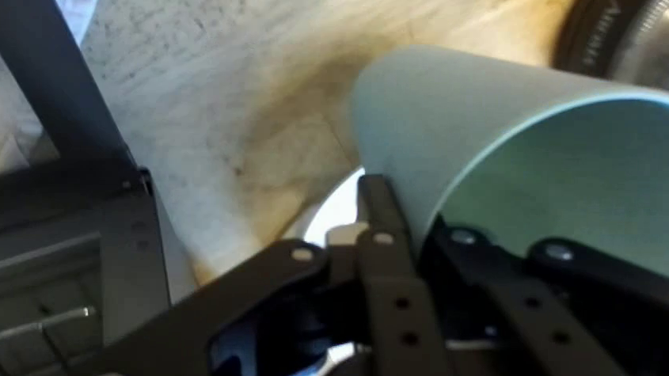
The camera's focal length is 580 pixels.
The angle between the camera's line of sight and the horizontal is 52 degrees.
